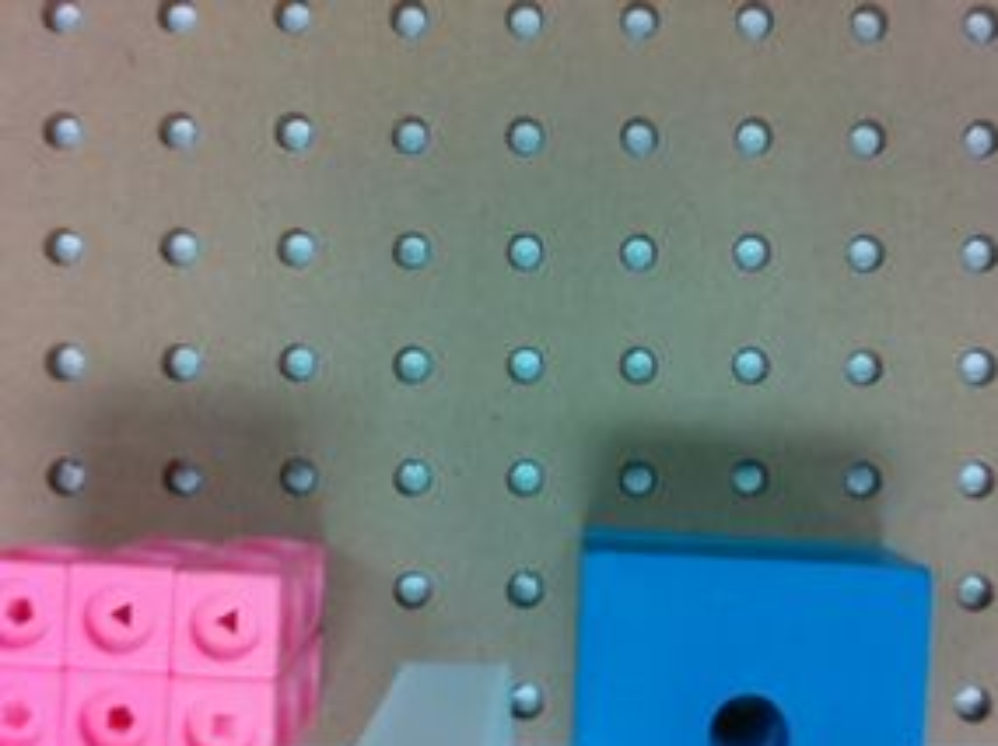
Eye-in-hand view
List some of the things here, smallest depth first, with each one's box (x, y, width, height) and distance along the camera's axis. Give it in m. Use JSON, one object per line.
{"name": "pink plastic cube", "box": [0, 546, 98, 123], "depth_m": 0.196}
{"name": "pink plastic cube", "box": [67, 550, 112, 122], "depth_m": 0.198}
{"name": "pink plastic cube", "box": [172, 550, 133, 129], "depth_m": 0.198}
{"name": "pink plastic cube", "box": [119, 536, 98, 28], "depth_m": 0.220}
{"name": "pink plastic cube", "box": [228, 536, 98, 105], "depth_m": 0.222}
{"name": "pink plastic cube", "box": [294, 634, 28, 108], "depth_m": 0.227}

